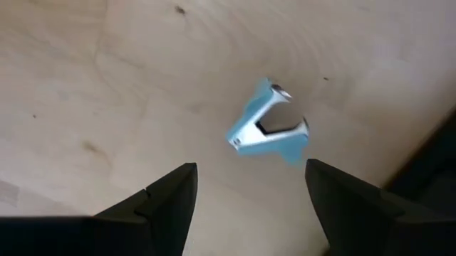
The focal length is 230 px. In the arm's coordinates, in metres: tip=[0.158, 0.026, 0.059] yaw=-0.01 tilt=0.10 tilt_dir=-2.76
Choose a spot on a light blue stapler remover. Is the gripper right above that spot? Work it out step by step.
Light blue stapler remover: pixel (254, 141)
Where the gripper would land: (252, 130)
Gap right in the picture: about 0.001 m
Gap up in the picture: about -0.009 m
Picture right, in the arm's axes = (cos(yaw), sin(yaw)) = (cos(-0.01), sin(-0.01)) = (1.000, -0.010)
Picture up, in the arm's axes = (-sin(yaw), cos(yaw)) = (0.010, 1.000)
Move = gap right * picture right + gap up * picture up = 0.001 * (1.000, -0.010) + (-0.009) * (0.010, 1.000) = (0.001, -0.009) m
New position = tip + move = (0.158, 0.026) + (0.001, -0.009) = (0.159, 0.017) m
Distance to move = sqrt(0.001^2 + (-0.009)^2) = 0.009 m
Lined up (within 0.02 m)? 0.009 < 0.02, so yes
